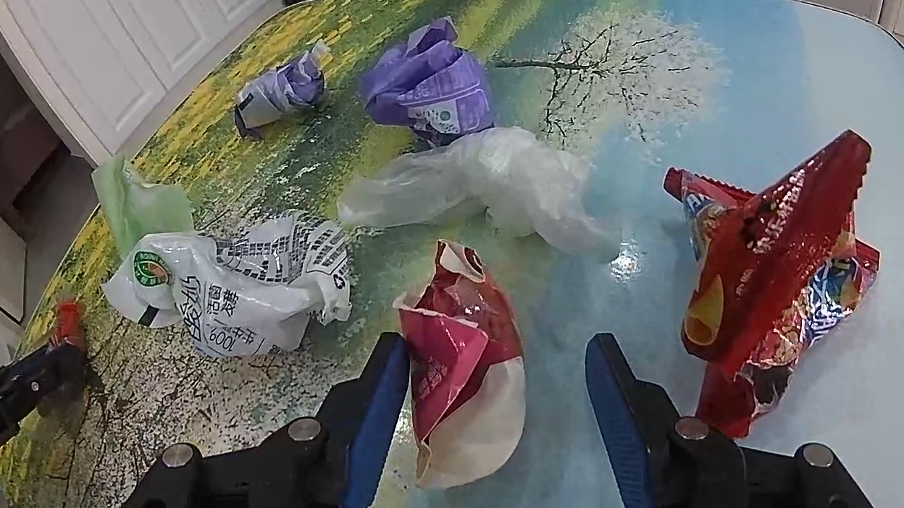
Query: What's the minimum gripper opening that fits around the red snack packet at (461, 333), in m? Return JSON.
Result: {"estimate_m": 0.029}
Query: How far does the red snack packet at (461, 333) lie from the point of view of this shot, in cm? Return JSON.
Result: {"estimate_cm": 10.9}
